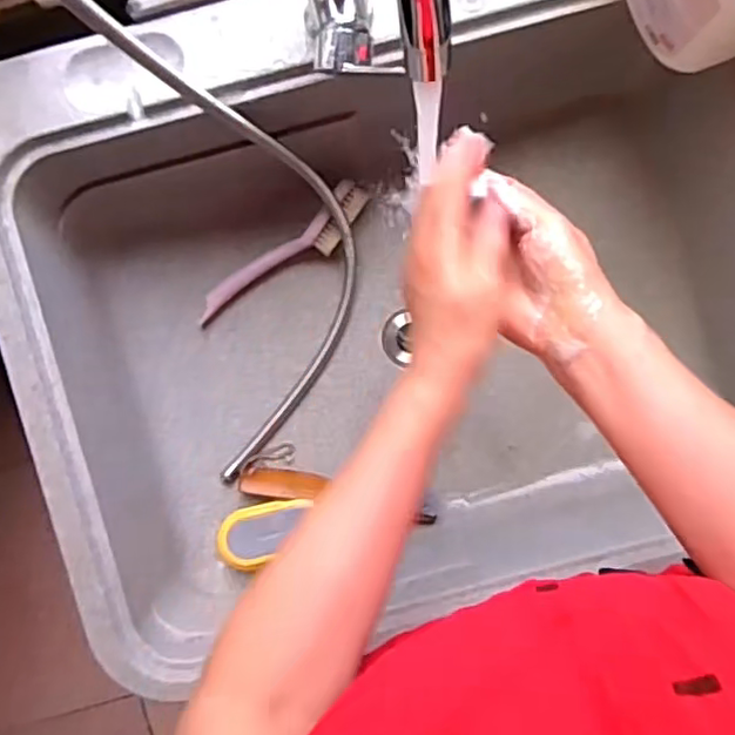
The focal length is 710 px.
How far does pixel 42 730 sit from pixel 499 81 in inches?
61.09

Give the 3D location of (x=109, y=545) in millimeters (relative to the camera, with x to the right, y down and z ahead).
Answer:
(-221, 154, 613)

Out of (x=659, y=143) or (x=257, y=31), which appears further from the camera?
(x=659, y=143)

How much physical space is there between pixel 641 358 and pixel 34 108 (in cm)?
51.7

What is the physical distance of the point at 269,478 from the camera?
78.8 cm

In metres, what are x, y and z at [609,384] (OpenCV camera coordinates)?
(0.141, 0.010, 0.406)

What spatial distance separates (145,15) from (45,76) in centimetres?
9.6

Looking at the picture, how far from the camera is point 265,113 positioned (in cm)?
64.6

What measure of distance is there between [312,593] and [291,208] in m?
0.532

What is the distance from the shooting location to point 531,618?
1.161 ft

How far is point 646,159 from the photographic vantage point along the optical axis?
75.0cm

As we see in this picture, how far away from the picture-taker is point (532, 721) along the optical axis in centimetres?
28.9

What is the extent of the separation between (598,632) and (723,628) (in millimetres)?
55

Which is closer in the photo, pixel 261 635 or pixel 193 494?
pixel 261 635

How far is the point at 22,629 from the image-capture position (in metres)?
1.510

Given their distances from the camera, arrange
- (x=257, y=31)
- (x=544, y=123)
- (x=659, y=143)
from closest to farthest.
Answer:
1. (x=257, y=31)
2. (x=659, y=143)
3. (x=544, y=123)

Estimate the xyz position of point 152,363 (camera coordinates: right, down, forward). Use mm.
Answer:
(-229, -3, 768)

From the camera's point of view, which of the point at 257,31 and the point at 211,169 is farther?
the point at 211,169

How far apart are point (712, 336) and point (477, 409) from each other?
25.2cm

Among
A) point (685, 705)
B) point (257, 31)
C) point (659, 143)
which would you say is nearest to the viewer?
point (685, 705)

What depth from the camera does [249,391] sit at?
2.642 ft

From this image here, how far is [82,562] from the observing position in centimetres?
60.6

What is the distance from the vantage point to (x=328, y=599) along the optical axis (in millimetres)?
398
